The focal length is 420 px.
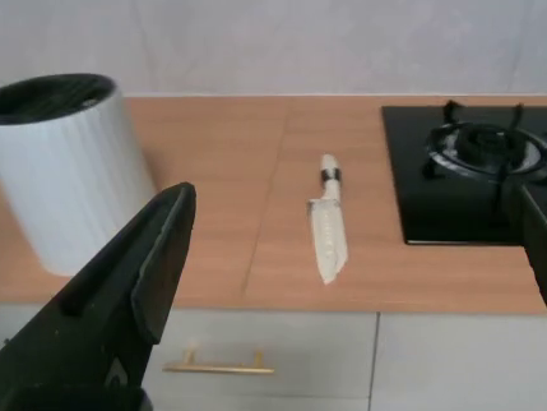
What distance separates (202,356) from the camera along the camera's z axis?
1.904 ft

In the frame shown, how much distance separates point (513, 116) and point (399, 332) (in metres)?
0.523

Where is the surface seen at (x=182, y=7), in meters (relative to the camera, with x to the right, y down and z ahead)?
(-0.181, -0.404, 0.871)

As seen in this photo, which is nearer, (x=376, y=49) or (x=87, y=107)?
(x=87, y=107)

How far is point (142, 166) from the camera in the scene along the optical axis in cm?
52.8

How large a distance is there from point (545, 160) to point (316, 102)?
468 millimetres

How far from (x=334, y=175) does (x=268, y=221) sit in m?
0.127

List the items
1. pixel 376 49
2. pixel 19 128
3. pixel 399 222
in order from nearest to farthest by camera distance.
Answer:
pixel 19 128 → pixel 399 222 → pixel 376 49

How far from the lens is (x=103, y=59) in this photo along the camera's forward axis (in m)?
0.972

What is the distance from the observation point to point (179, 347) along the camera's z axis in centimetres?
57.1

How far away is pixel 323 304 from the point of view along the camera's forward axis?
468mm

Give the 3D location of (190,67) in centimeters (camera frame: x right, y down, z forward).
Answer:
(-18.0, -30.7, 95.0)

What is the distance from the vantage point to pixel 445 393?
622mm

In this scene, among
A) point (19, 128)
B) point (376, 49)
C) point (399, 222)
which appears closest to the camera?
point (19, 128)

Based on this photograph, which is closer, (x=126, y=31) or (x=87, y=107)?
(x=87, y=107)

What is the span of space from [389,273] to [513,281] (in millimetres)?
145

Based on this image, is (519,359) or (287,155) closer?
(519,359)

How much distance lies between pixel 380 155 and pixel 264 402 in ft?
1.478

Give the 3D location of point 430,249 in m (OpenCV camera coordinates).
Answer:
(0.200, 0.057, 0.510)

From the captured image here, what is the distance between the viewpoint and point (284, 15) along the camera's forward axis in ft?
2.786

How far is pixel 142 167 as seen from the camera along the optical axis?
52.8 cm

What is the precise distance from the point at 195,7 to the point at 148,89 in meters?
0.233

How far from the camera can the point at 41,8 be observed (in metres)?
0.919
